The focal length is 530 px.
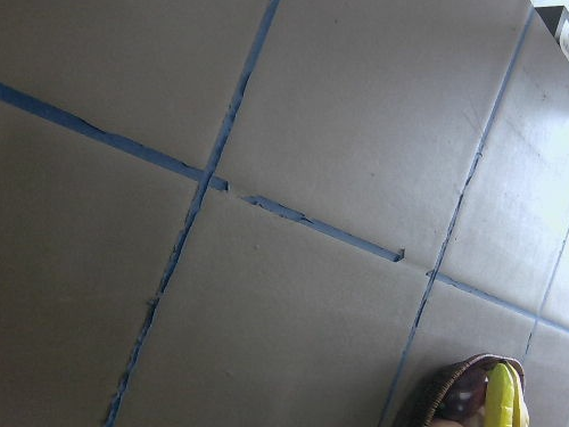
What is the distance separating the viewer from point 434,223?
0.68 metres

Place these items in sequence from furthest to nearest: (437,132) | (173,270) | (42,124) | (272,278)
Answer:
(437,132), (272,278), (173,270), (42,124)

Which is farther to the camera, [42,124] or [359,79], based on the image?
[359,79]

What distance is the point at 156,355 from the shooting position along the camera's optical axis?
1.461 ft

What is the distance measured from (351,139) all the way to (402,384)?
36.2 cm

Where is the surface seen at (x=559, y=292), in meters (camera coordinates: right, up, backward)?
(0.534, -0.153, -1.024)

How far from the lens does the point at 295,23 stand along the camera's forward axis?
1.535 ft

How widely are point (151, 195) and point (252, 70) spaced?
136 millimetres

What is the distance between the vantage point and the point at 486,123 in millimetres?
716

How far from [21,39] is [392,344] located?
21.14 inches

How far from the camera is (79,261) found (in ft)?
1.26

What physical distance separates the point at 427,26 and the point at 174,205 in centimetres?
35.9

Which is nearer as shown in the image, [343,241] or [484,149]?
[343,241]

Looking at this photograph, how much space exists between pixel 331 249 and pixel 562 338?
78.1cm

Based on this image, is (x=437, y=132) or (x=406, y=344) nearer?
(x=437, y=132)

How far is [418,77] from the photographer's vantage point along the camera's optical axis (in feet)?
1.96

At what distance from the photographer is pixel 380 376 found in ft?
2.22

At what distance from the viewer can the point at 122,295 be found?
41.3cm

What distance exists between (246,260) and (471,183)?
1.260ft

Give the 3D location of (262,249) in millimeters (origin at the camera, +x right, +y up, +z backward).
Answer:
(-21, -34, -498)

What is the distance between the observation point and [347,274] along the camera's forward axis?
590 mm

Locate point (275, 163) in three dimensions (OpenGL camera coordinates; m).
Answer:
(-0.008, 0.046, -0.488)

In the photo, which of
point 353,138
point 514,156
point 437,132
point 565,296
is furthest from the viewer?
point 565,296
